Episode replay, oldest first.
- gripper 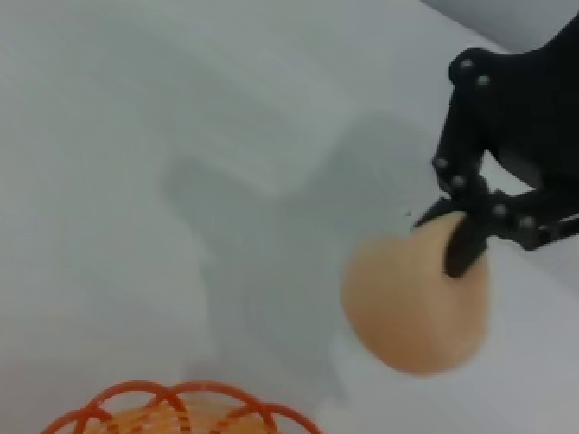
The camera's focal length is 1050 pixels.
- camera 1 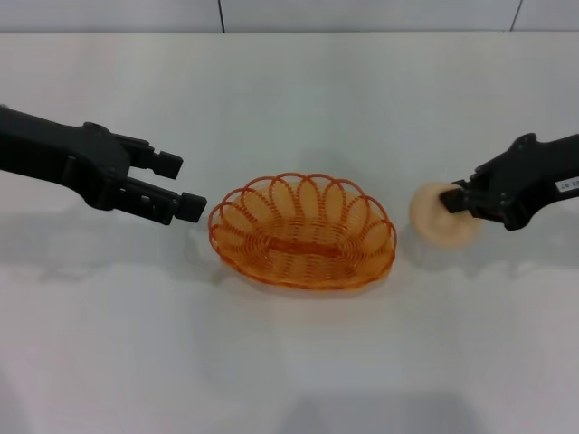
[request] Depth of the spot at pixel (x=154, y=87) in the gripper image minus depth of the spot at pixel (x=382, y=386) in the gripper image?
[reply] about 10.4 cm
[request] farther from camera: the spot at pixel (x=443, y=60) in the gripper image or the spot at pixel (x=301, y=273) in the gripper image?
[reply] the spot at pixel (x=443, y=60) in the gripper image
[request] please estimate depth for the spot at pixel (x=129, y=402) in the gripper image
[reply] about 42.7 cm
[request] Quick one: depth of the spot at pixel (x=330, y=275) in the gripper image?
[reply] about 55.6 cm
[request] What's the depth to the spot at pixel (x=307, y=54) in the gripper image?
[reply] about 72.9 cm
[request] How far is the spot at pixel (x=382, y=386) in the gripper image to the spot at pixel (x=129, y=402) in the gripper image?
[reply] about 13.7 cm
